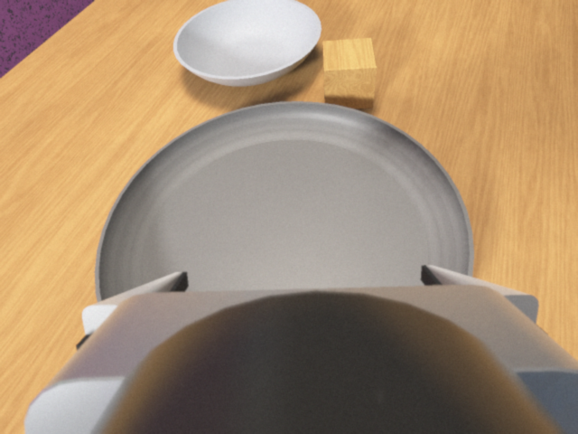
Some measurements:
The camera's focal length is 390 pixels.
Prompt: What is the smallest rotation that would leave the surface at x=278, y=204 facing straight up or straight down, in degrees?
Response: Roughly 0 deg

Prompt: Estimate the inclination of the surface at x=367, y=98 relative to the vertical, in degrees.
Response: Roughly 0 deg

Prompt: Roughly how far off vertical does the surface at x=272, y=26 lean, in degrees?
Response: Roughly 54 deg

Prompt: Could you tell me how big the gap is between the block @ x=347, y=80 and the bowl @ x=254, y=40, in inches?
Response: Roughly 0.4 in

